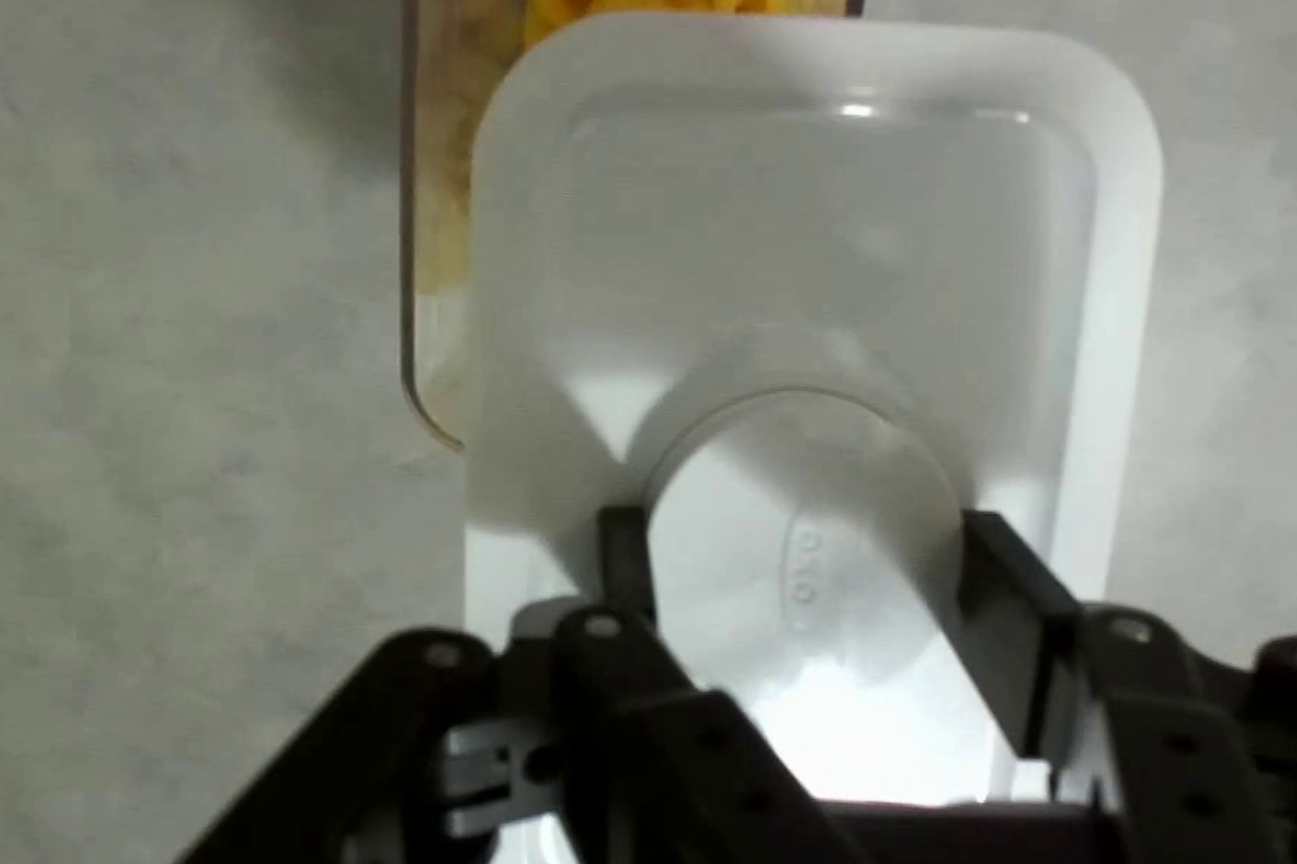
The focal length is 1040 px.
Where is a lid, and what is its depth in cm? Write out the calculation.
Pixel: (817, 211)
Edge pixels: (484, 383), (1127, 429)
Span in the image = √((1127 − 484)² + (429 − 383)²) = 645 px
True span ≈ 10.5 cm
Depth = focal length × true span ÷ span in the image = 1040 × 10.5 ÷ 645 = 16.9 cm
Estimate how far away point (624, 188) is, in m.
0.16
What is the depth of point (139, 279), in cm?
43.8
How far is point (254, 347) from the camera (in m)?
0.45
